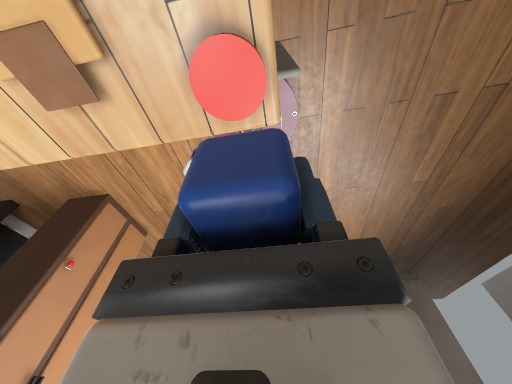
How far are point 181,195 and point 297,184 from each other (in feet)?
0.144

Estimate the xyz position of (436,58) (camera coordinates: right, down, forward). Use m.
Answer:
(0.948, -0.701, 0.997)

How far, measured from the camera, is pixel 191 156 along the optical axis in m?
0.622

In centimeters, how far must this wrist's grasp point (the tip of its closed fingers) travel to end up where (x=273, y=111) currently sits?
20.0

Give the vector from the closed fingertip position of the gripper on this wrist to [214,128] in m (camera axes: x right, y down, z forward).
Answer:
(-0.066, -0.099, 0.177)

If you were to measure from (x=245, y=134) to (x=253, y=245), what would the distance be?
54 mm

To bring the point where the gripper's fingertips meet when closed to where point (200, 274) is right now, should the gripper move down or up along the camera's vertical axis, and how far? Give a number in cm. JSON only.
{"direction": "down", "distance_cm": 3.2}

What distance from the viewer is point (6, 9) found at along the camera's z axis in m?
0.201

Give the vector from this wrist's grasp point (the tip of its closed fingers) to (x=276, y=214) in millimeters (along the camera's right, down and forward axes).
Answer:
(10, 13, -57)

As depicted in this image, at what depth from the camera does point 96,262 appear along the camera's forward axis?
4.813ft

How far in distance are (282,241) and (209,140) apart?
0.202ft

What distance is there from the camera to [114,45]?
23.4 centimetres

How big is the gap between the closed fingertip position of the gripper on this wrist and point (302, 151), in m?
1.332

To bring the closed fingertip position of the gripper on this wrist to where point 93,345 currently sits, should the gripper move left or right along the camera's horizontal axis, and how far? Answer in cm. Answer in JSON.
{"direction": "left", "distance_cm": 4.4}

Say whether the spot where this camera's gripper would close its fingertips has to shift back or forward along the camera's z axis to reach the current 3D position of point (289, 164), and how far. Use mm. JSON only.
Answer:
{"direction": "back", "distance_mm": 57}

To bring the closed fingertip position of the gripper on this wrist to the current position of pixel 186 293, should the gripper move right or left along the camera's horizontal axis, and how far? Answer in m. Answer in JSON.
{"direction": "left", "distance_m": 0.020}

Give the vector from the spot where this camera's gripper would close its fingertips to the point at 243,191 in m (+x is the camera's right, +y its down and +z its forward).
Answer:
(-0.003, 0.004, -0.062)

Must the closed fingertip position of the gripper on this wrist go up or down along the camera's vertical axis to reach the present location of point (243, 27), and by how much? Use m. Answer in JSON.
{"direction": "up", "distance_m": 0.188}

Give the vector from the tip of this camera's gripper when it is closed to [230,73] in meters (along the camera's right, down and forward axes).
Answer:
(-0.030, -0.145, 0.108)

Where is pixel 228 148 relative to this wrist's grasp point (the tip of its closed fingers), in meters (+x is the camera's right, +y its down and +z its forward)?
(-0.011, -0.016, -0.043)
